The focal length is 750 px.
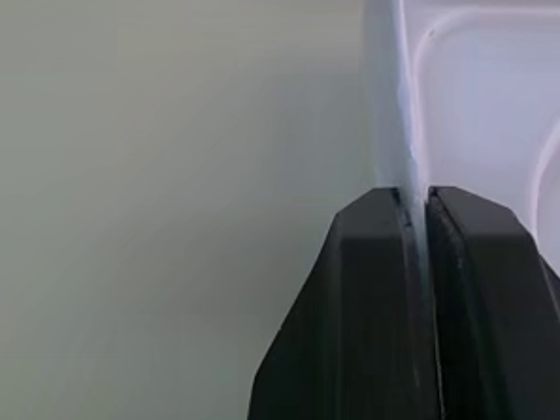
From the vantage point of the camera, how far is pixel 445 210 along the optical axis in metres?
0.082

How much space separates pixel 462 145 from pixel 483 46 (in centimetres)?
1.7

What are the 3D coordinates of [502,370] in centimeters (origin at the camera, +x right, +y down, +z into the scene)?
(1.8, 1.3, 6.1)

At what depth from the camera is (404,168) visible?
0.090m

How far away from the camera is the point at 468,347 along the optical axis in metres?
0.066

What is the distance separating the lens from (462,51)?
107 mm

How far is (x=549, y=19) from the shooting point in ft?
0.363

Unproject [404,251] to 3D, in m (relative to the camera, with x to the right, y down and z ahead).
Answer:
(0.012, 0.004, 0.074)

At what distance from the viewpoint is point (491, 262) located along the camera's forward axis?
0.232 ft

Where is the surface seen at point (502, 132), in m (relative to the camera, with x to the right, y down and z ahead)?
(0.032, -0.011, 0.104)

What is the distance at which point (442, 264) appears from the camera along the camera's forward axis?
0.251 ft

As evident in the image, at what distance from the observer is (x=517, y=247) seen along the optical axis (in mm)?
72

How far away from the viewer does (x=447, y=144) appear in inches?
4.03
